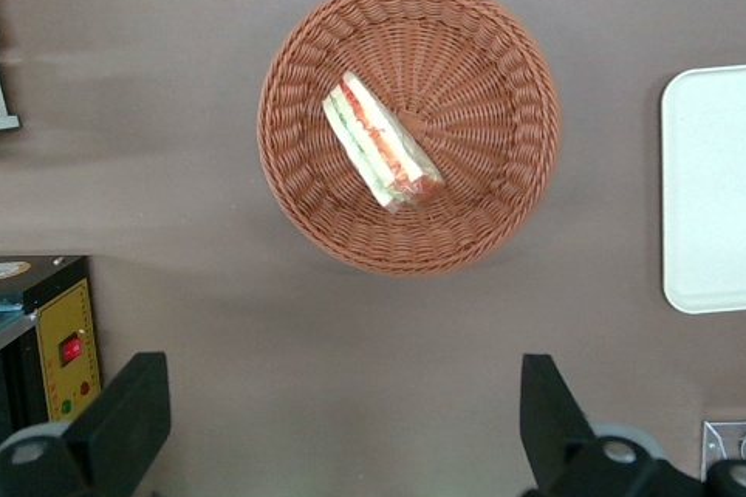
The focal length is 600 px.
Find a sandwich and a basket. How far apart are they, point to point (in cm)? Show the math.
Sandwich: pixel (378, 140), depth ~ 54.5 cm
Basket: pixel (497, 99), depth ~ 61.4 cm
Difference across the image ~ 12.8 cm
Depth difference = 61.4 - 54.5 = 6.9 cm
Total distance = sqrt(difference across the image**2 + depth difference**2) = sqrt(12.8**2 + 6.9**2) = 14.5 cm
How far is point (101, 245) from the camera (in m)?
0.674
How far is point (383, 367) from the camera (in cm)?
68.9
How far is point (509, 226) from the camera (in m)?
0.603
